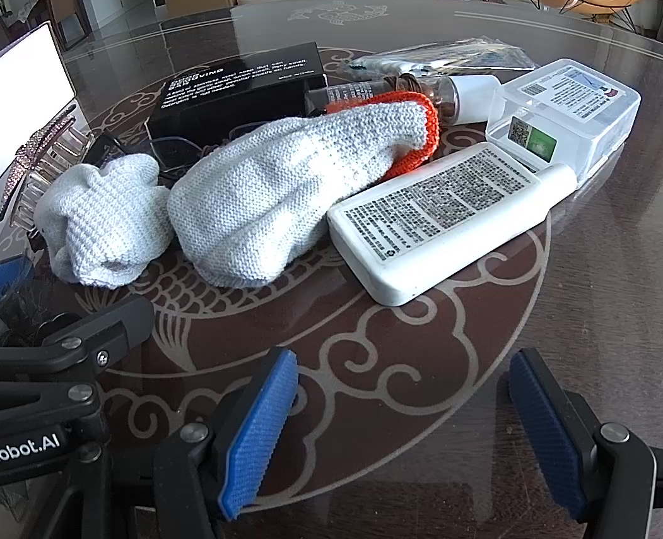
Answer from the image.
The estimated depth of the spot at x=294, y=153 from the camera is 15.1 cm.
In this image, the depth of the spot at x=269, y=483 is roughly 12.3 cm.
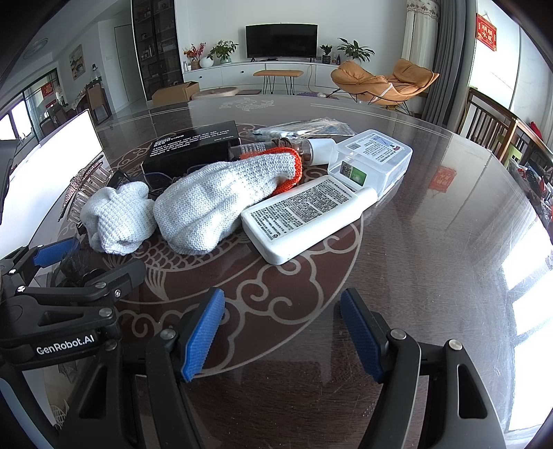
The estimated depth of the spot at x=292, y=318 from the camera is 13.3 cm.
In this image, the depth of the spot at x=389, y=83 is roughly 103.8 cm.
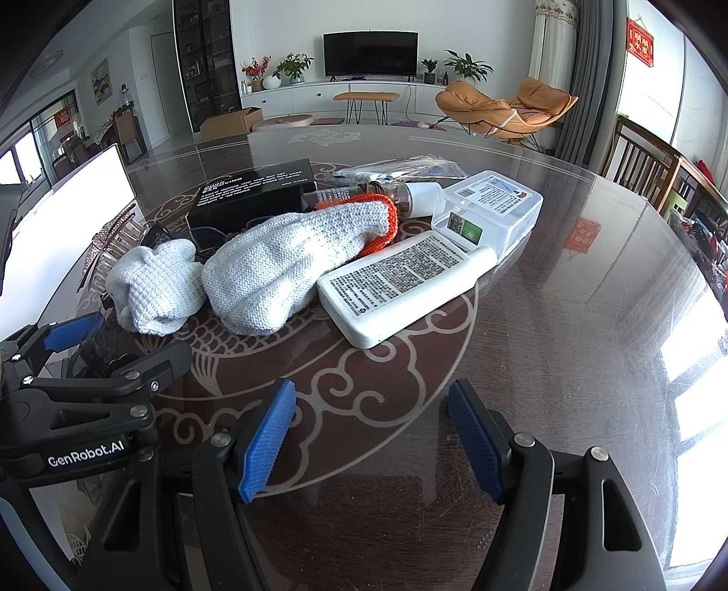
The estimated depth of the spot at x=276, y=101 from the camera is 207.6 cm.
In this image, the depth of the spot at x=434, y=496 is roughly 9.5 cm.
